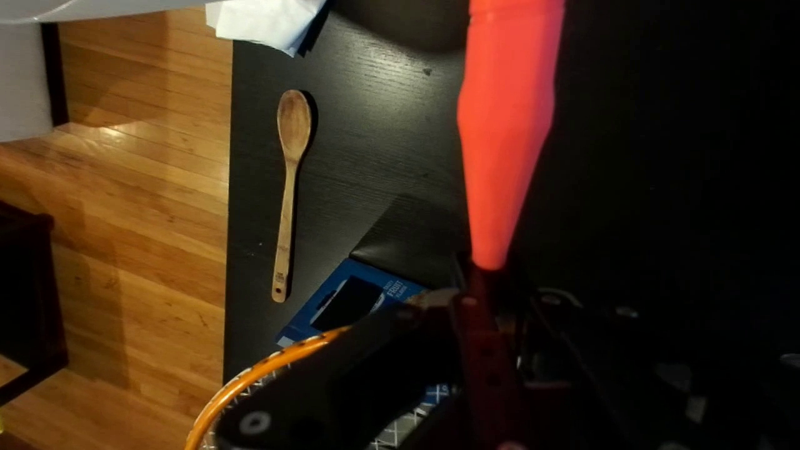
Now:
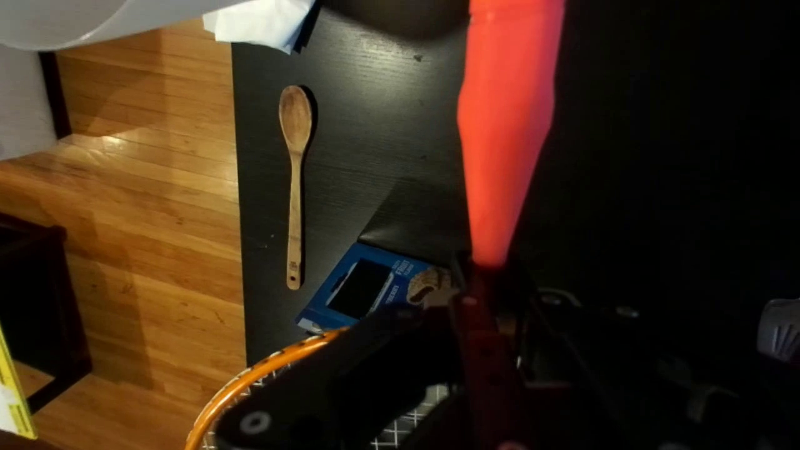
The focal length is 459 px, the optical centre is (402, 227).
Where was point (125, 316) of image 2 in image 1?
[107, 312]
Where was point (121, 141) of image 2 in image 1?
[118, 134]
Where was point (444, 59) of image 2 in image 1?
[453, 75]
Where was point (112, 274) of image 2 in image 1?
[97, 268]
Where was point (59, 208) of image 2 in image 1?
[48, 196]
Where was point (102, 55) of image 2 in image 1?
[106, 45]
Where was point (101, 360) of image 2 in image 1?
[78, 355]
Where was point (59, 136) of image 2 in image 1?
[55, 124]
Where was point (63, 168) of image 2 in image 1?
[57, 156]
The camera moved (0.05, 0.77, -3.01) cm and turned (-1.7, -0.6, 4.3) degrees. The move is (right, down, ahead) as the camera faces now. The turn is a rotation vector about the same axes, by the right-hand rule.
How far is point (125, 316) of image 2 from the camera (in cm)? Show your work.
In image 1: (107, 312)
Lens distortion: small
Corrected for the turn = (107, 312) rotated by (1.7, 0.6, -4.3) degrees = (122, 319)
Shift in x = 122 - 125 = -3 px, too small to triangulate
Depth ~ 205.8 cm
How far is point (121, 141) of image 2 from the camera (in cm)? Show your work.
In image 1: (118, 134)
Lens distortion: small
Corrected for the turn = (118, 134) rotated by (1.7, 0.6, -4.3) degrees = (116, 142)
Shift in x = 116 - 121 = -5 px, too small to triangulate
Depth ~ 166.7 cm
